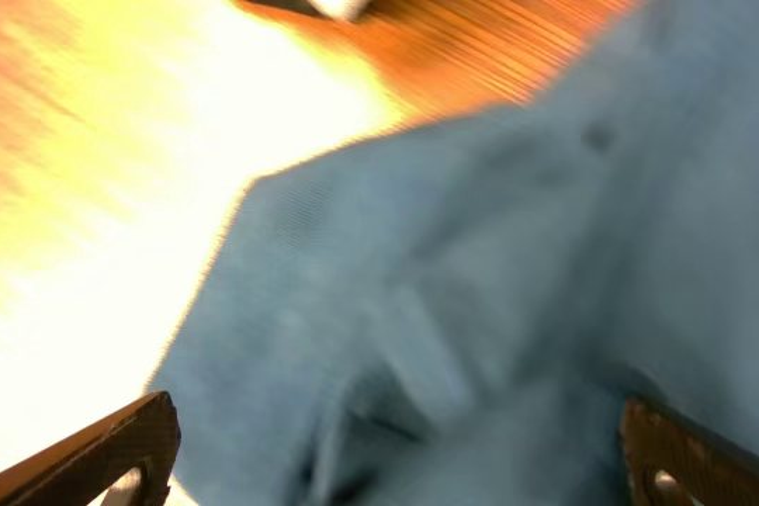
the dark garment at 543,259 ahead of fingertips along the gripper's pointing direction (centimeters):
9
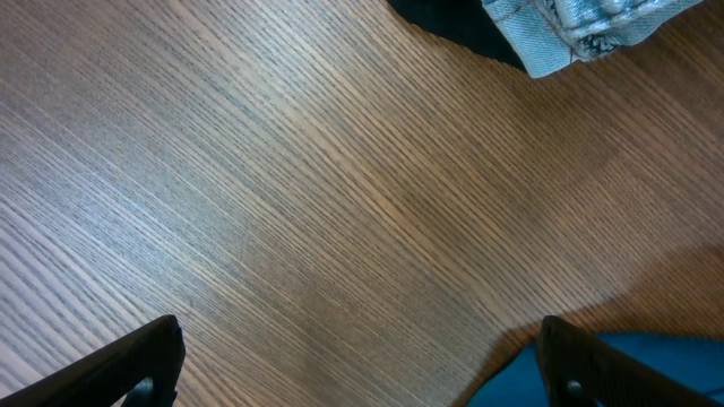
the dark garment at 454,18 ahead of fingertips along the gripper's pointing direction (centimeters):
10
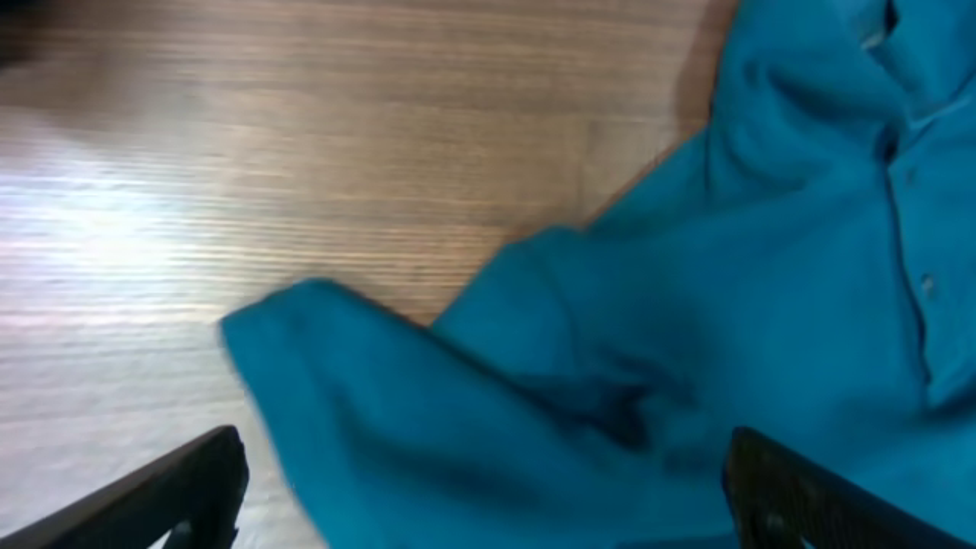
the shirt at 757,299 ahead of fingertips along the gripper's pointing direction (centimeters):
15
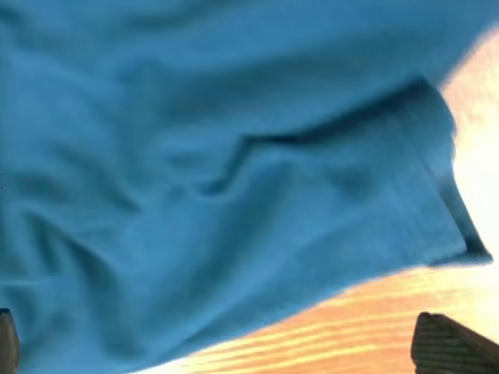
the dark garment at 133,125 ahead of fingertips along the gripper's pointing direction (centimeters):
13
